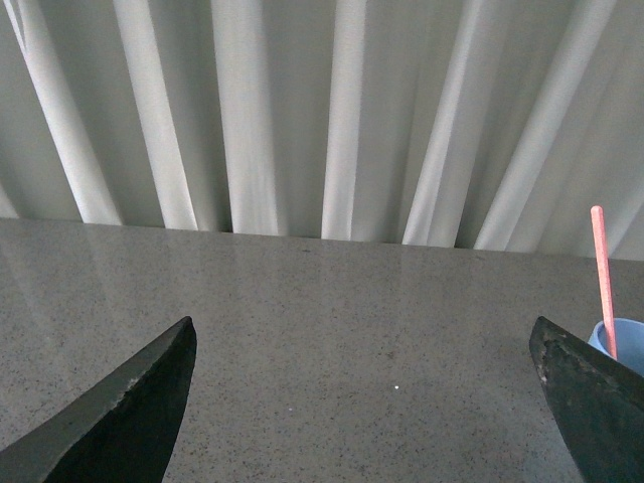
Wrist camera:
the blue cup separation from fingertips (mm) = 395
